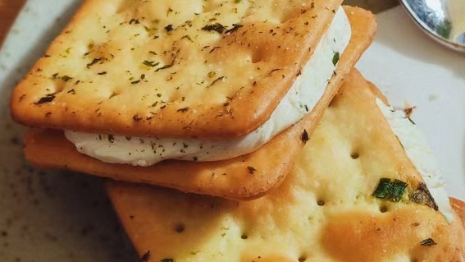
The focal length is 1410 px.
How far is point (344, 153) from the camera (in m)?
0.226
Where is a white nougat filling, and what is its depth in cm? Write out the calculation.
Position in the image: (239, 144)
Opposite edges: (88, 156), (348, 42)
Span in pixels = √((348 − 88)² + (156 − 42)²) = 284 px
Actual span ≈ 4.4 cm
Distance from the camera = focal length × actual span ÷ span in pixels = 1410 × 4.4 ÷ 284 = 21.8 cm
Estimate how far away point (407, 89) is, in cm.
24.3
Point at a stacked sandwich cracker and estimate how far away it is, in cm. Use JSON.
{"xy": [264, 200], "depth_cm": 22.3}
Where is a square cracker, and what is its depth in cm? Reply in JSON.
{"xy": [298, 254], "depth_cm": 22.0}
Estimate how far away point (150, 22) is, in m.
0.232
